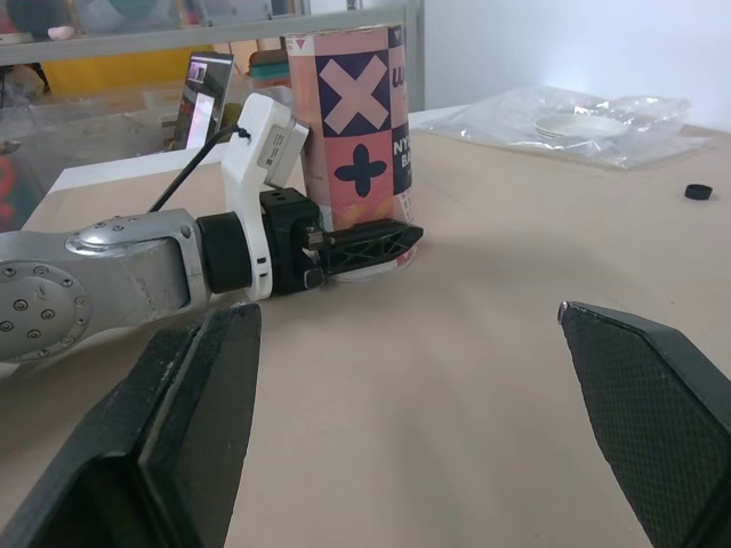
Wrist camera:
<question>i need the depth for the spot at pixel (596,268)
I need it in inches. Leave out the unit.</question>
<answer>11.0</answer>
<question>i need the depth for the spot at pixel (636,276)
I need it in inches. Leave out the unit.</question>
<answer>10.6</answer>
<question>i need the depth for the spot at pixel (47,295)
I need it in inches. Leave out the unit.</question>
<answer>8.2</answer>
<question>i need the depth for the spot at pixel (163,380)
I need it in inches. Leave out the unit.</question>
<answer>2.5</answer>
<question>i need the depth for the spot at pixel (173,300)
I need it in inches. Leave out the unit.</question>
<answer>9.8</answer>
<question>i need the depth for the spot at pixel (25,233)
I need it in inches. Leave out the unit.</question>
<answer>8.8</answer>
